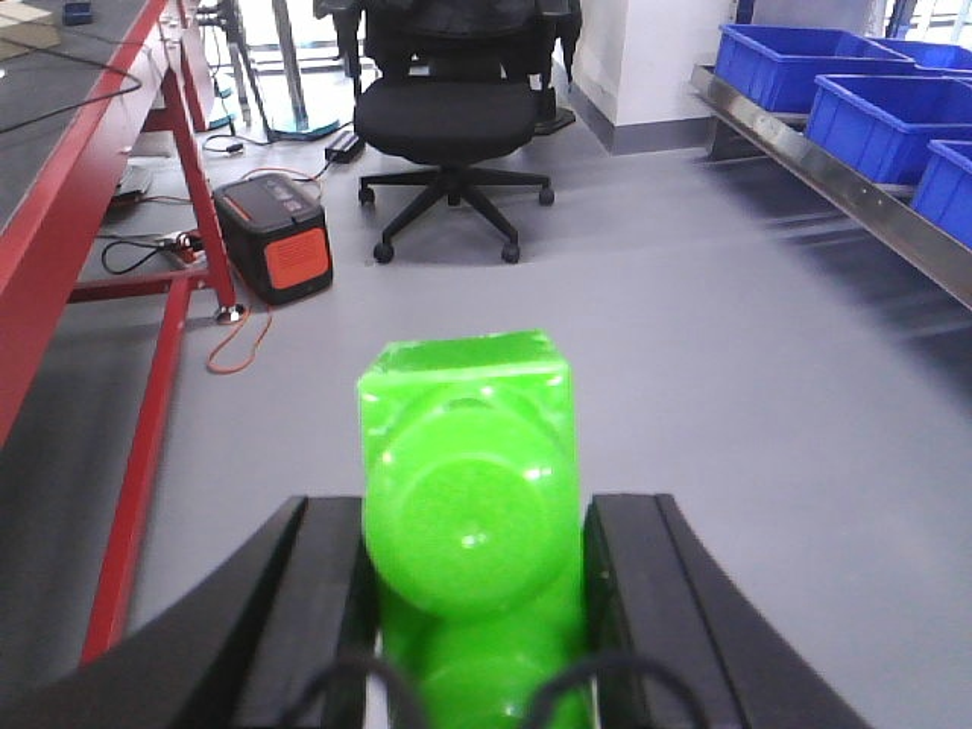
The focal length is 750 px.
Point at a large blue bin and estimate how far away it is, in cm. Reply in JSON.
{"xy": [943, 198], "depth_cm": 161.0}
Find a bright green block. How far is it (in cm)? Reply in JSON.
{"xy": [467, 418], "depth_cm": 9.8}
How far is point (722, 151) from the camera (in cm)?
272.6
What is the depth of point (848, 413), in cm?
169.1
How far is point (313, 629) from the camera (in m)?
0.084
